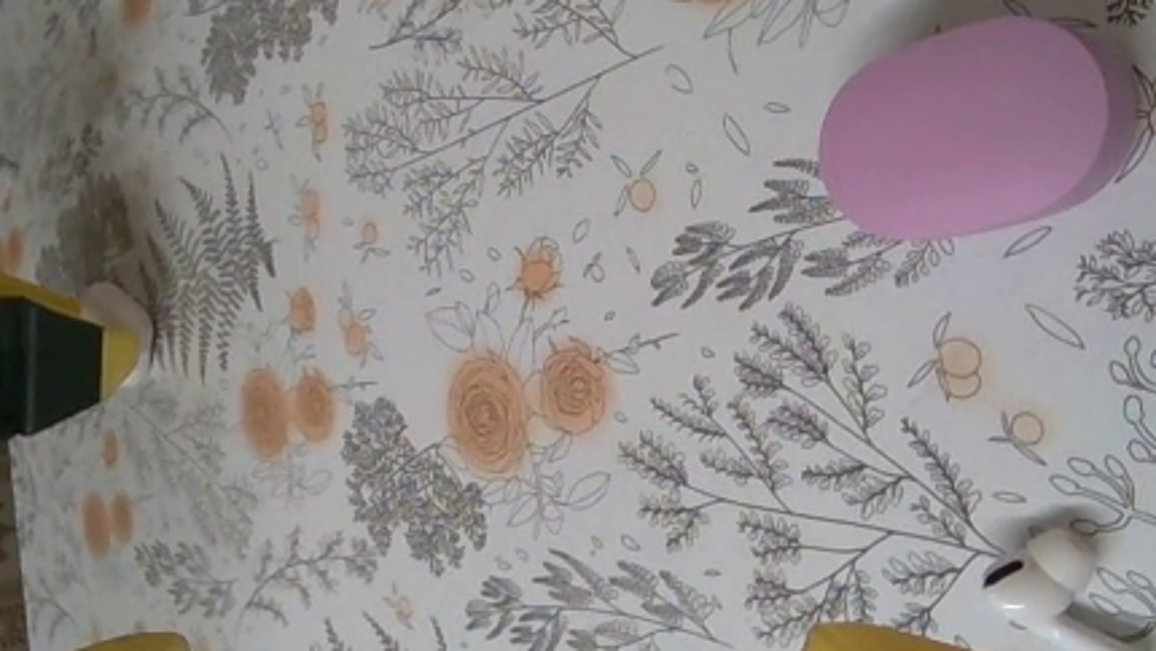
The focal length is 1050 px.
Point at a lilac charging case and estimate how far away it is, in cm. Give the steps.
Location: (982, 127)
Edge pixels: (953, 29), (1002, 227)
Apparent span = √((1002 - 953)² + (227 - 29)²) = 204 px
True span ≈ 4.1 cm
Depth = focal length × true span / apparent span = 1050 × 4.1 / 204 = 21.1 cm
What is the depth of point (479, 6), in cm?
35.0
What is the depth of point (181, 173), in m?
0.514
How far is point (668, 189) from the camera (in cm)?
29.4
